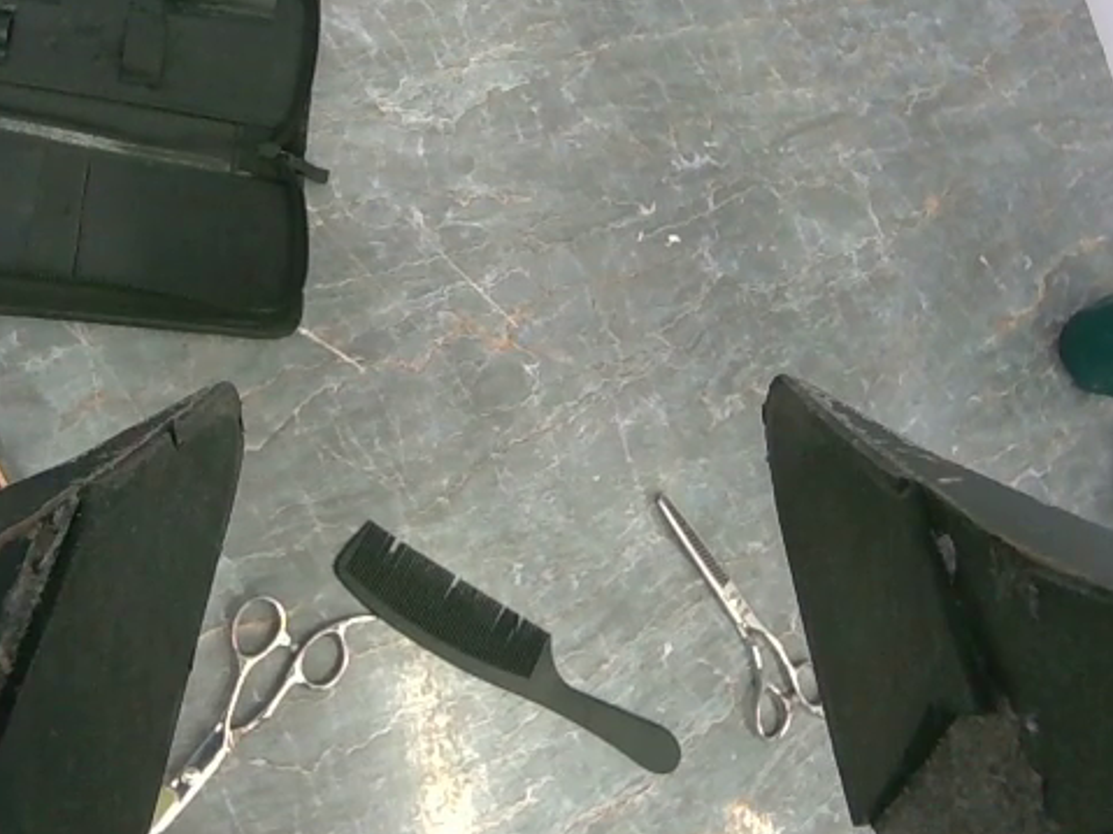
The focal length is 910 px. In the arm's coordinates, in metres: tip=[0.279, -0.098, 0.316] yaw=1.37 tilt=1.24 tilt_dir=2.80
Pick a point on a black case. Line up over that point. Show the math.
Black case: at (42, 114)
Where the gripper would land: (261, 532)
Offset right in the image ≈ -0.117 m
Offset up in the image ≈ 0.183 m
Image right, in the arm's axes = (cos(yaw), sin(yaw)) = (cos(1.37), sin(1.37)) = (0.199, 0.980)
Image up, in the arm's axes = (-sin(yaw), cos(yaw)) = (-0.980, 0.199)
Move = offset right × image right + offset up × image up = -0.117 × (0.199, 0.980) + 0.183 × (-0.980, 0.199) = (-0.203, -0.078) m
Target = tip + move = (0.279, -0.098) + (-0.203, -0.078) = (0.076, -0.176) m
Distance to move = √((-0.203)² + (-0.078)²) = 0.217 m
Lined up already (within 0.02 m)? 0.217 ≥ 0.02, so no
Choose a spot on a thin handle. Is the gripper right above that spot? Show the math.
Thin handle: at (626, 730)
Where the gripper would land: (261, 532)
Offset right in the image ≈ 0.188 m
Offset up in the image ≈ -0.093 m
Image right, in the arm's axes = (cos(yaw), sin(yaw)) = (cos(1.37), sin(1.37)) = (0.199, 0.980)
Image up, in the arm's axes = (-sin(yaw), cos(yaw)) = (-0.980, 0.199)
Move = offset right × image right + offset up × image up = 0.188 × (0.199, 0.980) + (-0.093) × (-0.980, 0.199) = (0.129, 0.166) m
Target = tip + move = (0.279, -0.098) + (0.129, 0.166) = (0.408, 0.068) m
Distance to move = √(0.129² + 0.166²) = 0.210 m
Lined up (within 0.02 m)? 0.210 ≥ 0.02, so no
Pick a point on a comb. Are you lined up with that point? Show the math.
Comb: at (393, 579)
Where the gripper would land: (261, 532)
Offset right in the image ≈ 0.063 m
Offset up in the image ≈ -0.021 m
Image right, in the arm's axes = (cos(yaw), sin(yaw)) = (cos(1.37), sin(1.37)) = (0.199, 0.980)
Image up, in the arm's axes = (-sin(yaw), cos(yaw)) = (-0.980, 0.199)
Move = offset right × image right + offset up × image up = 0.063 × (0.199, 0.980) + (-0.021) × (-0.980, 0.199) = (0.033, 0.058) m
Target = tip + move = (0.279, -0.098) + (0.033, 0.058) = (0.312, -0.040) m
Distance to move = √(0.033² + 0.058²) = 0.067 m
Lined up (within 0.02 m)? 0.067 ≥ 0.02, so no
